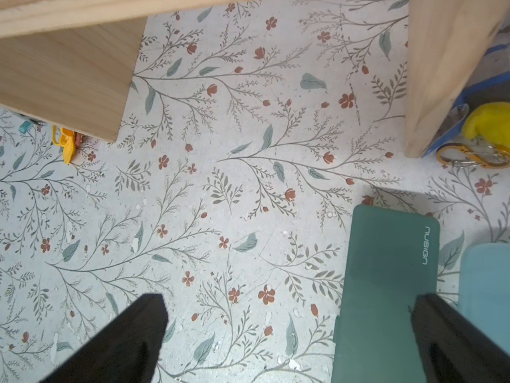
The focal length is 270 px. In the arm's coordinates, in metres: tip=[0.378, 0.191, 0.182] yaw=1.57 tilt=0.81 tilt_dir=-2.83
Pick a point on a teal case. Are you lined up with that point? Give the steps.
Teal case: at (392, 258)
Going straight down, the gripper lands at: (342, 274)
Error right in the picture ~ 0.041 m
Error up in the picture ~ 0.013 m
Picture right, in the arm's axes = (cos(yaw), sin(yaw)) = (cos(1.57), sin(1.57)) = (0.001, 1.000)
Picture up, in the arm's axes = (-sin(yaw), cos(yaw)) = (-1.000, 0.001)
Move = error right * picture right + error up * picture up = 0.041 * (0.001, 1.000) + 0.013 * (-1.000, 0.001) = (-0.013, 0.041) m
Goal = tip + move = (0.378, 0.191) + (-0.013, 0.041) = (0.365, 0.232) m
Length of the move = sqrt((-0.013)**2 + 0.041**2) = 0.043 m
Lined up (within 0.02 m)? 0.043 >= 0.02, so no
